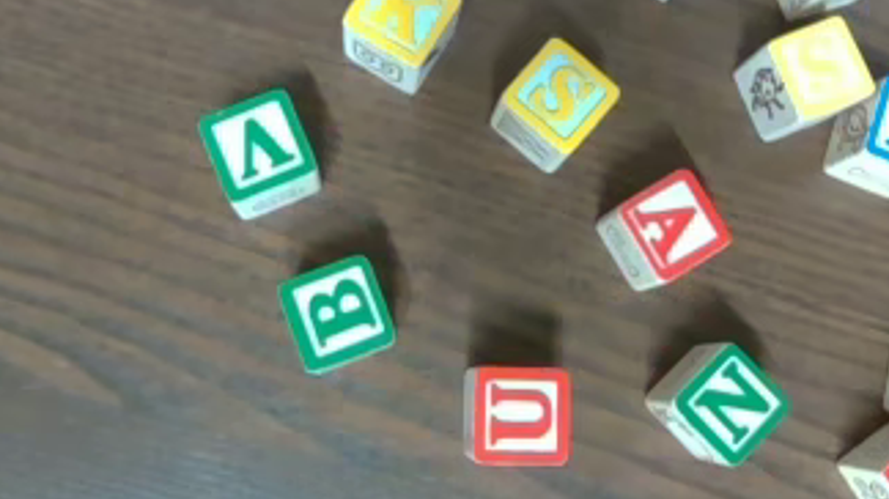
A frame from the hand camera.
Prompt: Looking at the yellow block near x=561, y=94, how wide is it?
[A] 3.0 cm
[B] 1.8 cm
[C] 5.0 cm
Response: [A] 3.0 cm

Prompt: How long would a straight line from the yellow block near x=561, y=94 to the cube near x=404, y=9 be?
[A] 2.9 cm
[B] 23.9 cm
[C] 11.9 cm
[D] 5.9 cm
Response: [D] 5.9 cm

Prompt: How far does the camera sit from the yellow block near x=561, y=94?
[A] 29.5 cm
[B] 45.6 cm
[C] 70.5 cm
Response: [A] 29.5 cm

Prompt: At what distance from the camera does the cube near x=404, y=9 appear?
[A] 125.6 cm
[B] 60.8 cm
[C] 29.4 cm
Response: [C] 29.4 cm

